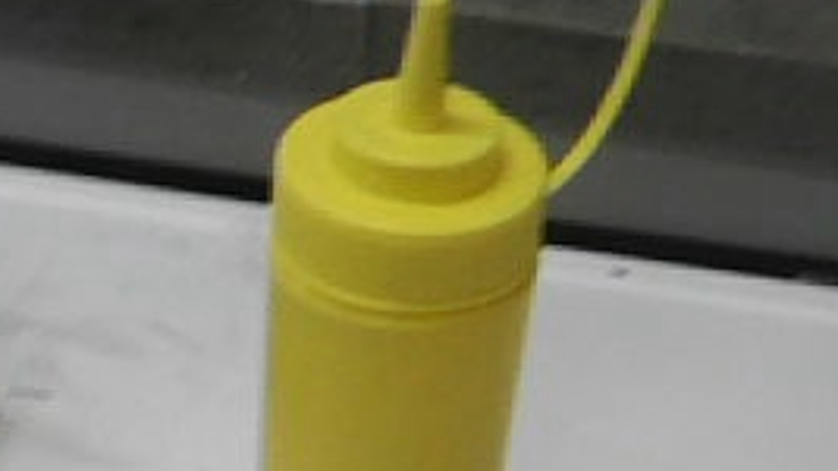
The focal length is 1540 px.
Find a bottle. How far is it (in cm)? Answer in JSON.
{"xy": [415, 186], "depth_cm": 32.5}
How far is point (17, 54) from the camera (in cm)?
60.7
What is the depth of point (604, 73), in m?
0.564
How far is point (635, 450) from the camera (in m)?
0.525
